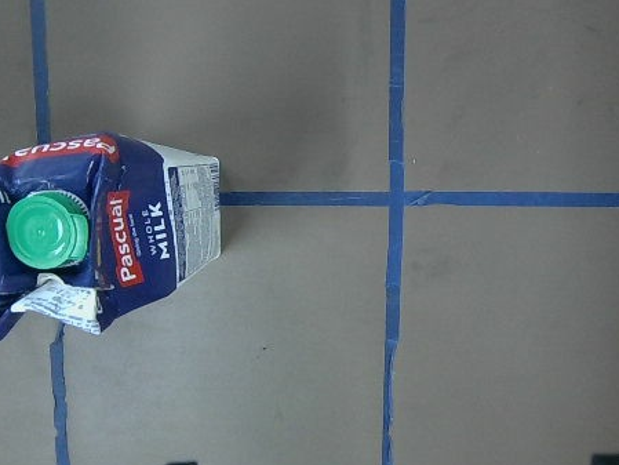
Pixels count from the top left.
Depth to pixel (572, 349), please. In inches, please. Estimated at 17.6 in.
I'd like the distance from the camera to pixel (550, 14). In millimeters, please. 416 mm or so.
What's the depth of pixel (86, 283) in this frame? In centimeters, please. Somewhere near 26.5 cm.
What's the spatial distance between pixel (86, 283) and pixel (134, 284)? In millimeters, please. roughly 30 mm
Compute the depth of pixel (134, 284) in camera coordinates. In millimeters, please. Estimated at 293 mm.
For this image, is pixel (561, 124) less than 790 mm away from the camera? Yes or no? yes
